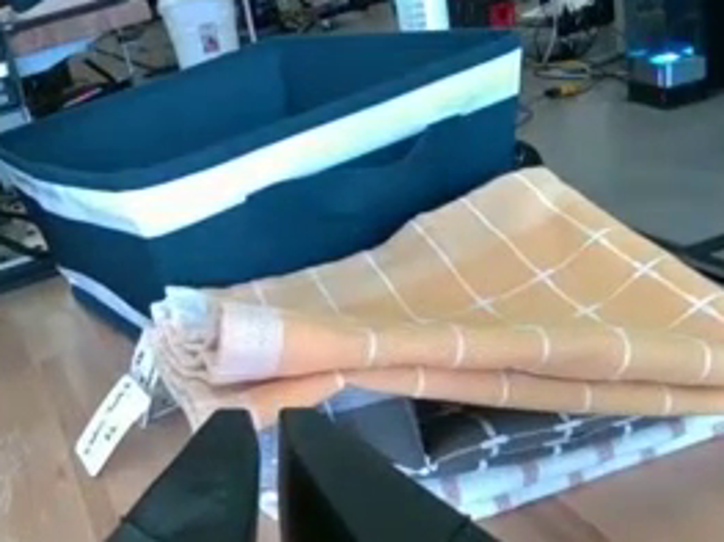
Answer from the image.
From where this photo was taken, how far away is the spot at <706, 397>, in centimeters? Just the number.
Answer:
37.1
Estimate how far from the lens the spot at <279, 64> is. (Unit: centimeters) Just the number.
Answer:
77.8
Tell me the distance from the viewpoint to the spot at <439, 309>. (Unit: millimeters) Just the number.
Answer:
449
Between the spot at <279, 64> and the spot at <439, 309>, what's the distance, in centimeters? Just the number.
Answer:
39.8
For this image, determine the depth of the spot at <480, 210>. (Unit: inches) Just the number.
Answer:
19.7
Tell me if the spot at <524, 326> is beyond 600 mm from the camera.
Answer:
No.
